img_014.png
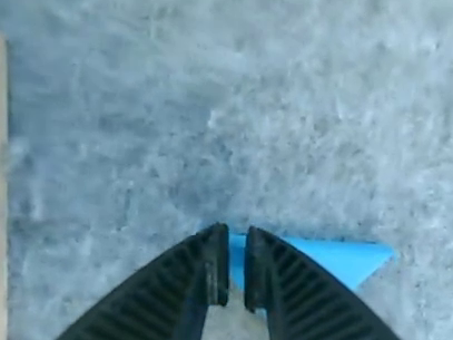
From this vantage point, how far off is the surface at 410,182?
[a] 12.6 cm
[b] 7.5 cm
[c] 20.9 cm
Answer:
a
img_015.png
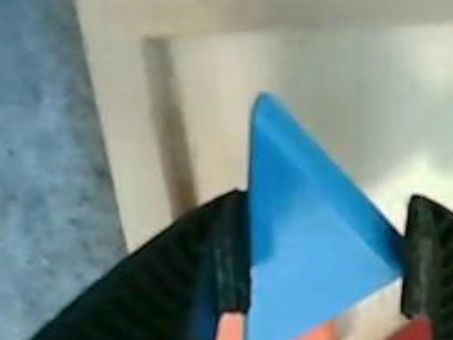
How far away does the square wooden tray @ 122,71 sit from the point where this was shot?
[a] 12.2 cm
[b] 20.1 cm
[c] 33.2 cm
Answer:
a
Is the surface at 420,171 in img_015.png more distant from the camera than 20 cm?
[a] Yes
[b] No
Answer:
b
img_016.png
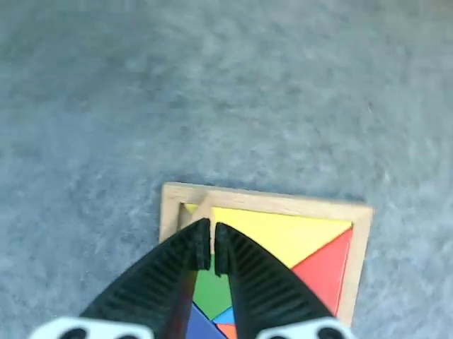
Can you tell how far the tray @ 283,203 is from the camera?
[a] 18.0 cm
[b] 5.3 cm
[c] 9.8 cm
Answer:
a
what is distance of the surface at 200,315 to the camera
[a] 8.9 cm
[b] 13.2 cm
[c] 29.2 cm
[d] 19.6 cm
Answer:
d
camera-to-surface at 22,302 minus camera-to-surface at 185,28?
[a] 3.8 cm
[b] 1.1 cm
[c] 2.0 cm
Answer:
a
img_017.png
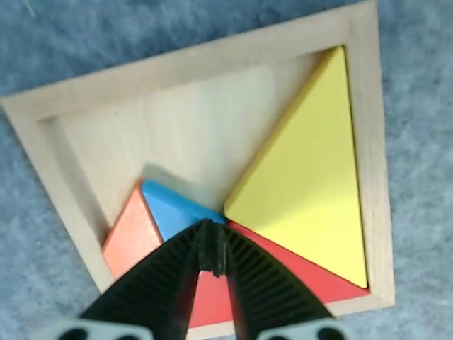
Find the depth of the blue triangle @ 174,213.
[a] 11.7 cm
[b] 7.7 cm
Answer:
a
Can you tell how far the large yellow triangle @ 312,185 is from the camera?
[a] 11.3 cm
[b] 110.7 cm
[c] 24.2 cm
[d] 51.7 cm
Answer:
a
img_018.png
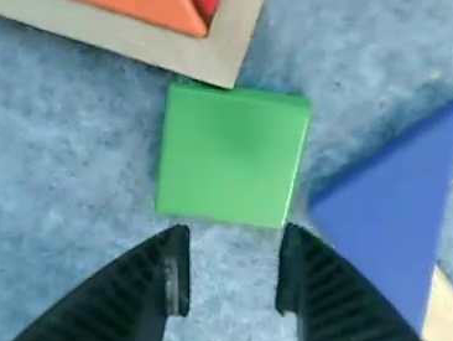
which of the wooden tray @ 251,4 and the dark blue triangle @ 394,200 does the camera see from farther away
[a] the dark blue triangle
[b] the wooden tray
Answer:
a
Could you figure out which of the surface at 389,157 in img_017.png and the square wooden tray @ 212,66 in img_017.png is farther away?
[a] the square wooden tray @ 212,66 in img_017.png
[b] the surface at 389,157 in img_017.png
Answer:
b
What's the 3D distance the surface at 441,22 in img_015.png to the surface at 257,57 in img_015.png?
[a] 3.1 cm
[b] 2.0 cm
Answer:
a
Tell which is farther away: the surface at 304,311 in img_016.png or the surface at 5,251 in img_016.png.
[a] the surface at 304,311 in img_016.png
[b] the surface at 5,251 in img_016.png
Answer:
b
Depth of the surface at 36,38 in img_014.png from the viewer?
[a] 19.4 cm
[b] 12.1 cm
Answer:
b
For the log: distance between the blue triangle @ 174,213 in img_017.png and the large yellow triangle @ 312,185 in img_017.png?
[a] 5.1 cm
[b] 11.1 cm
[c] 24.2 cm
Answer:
a
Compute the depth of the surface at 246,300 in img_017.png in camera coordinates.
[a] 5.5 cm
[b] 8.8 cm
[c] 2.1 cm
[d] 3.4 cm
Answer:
b
